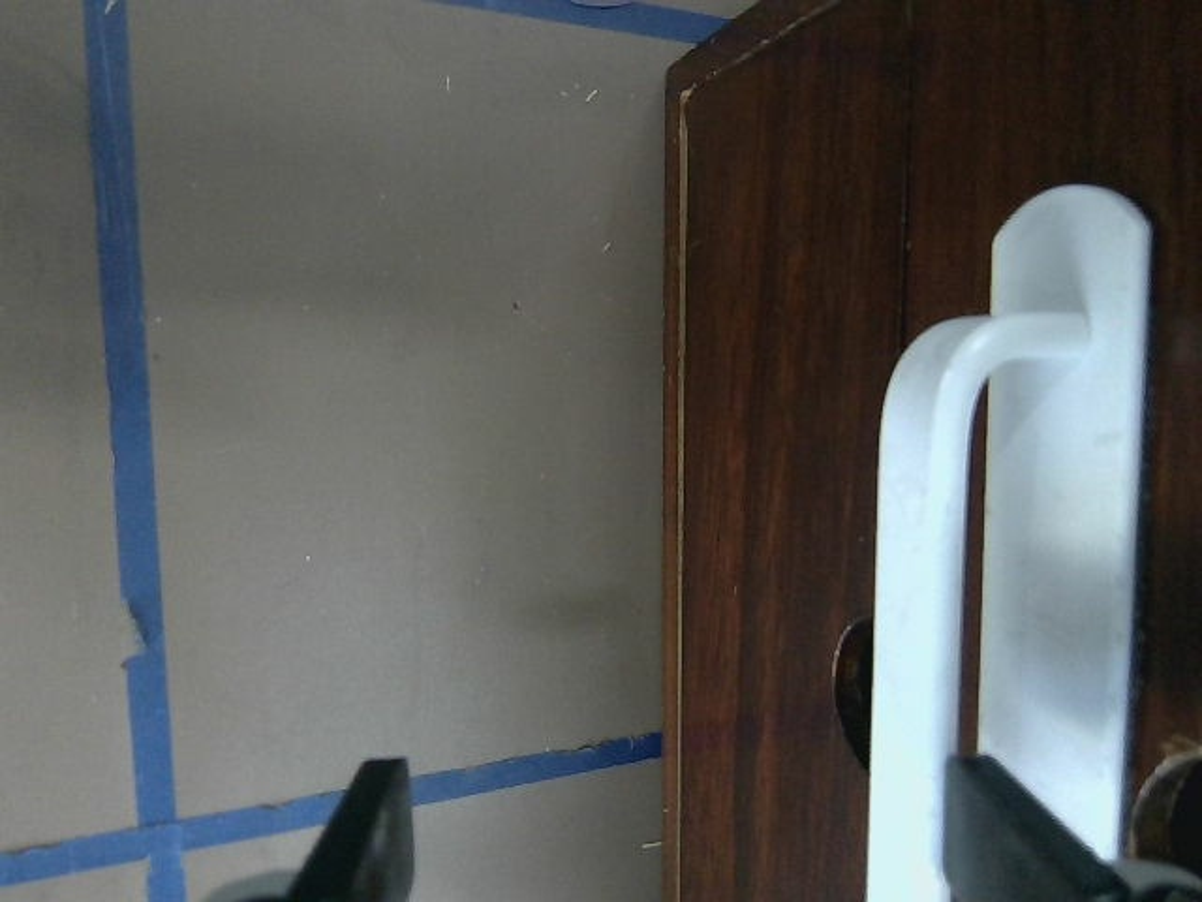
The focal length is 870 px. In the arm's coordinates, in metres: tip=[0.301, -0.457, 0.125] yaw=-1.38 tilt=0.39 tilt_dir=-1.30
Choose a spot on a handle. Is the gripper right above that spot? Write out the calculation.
Handle: at (1071, 254)
Where the gripper would land: (493, 609)
Offset right in the image: about 0.058 m
Offset up in the image: about 0.091 m
Image right, in the arm's axes = (cos(yaw), sin(yaw)) = (cos(-1.38), sin(-1.38)) = (0.190, -0.982)
Image up, in the arm's axes = (-sin(yaw), cos(yaw)) = (0.982, 0.190)
Move = offset right * image right + offset up * image up = 0.058 * (0.190, -0.982) + 0.091 * (0.982, 0.190) = (0.100, -0.040) m
Target = tip + move = (0.301, -0.457) + (0.100, -0.040) = (0.401, -0.497) m
Distance to move = sqrt(0.100^2 + (-0.040)^2) = 0.108 m
Lined up (within 0.02 m)? 0.108 >= 0.02, so no
